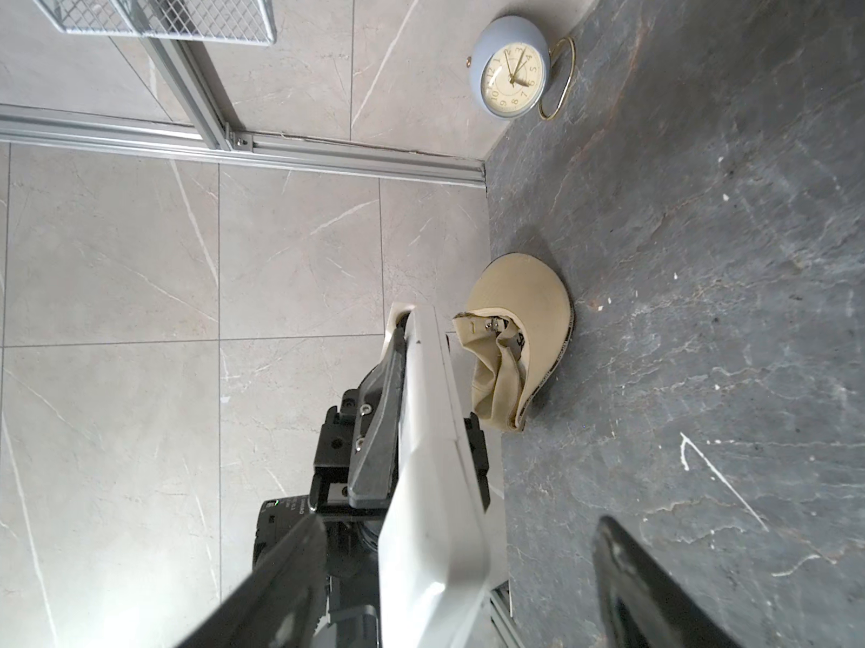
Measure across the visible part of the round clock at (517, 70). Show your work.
Physical size: about 8.5 cm
Edges: (473, 50), (546, 84)
Apparent size = sqrt((546 - 473)^2 + (84 - 50)^2) = 81 px
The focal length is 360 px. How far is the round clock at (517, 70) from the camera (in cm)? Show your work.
Distance from the camera = focal length * physical size / apparent size = 360 * 8.5 / 81 = 37.8 cm
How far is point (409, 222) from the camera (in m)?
0.669
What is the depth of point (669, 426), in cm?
28.3
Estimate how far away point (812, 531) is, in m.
0.197
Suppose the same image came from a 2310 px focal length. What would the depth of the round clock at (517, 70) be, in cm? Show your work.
Distance from the camera = focal length * physical size / apparent size = 2310 * 8.5 / 81 = 242.4 cm
